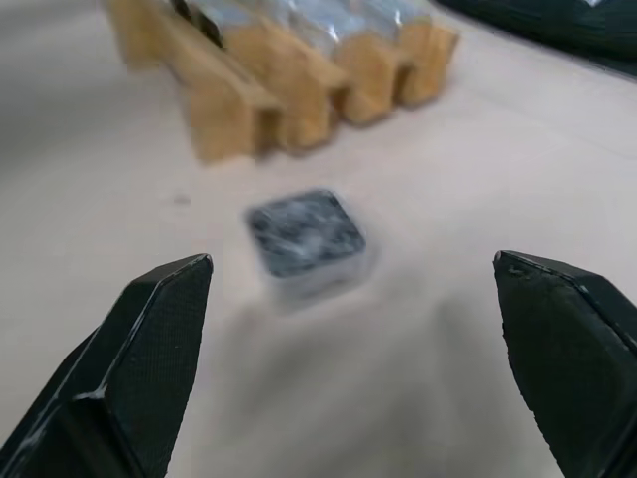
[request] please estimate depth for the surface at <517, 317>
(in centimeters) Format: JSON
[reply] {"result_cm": 8.8}
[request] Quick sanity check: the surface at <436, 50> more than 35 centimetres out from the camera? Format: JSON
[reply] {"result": false}
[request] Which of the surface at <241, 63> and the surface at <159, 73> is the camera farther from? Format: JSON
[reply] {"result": "surface at <159, 73>"}
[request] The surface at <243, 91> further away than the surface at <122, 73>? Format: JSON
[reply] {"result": false}
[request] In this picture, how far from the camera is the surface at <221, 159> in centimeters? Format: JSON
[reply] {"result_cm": 21.2}
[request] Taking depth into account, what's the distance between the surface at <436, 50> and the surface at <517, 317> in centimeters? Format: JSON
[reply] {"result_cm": 19.4}
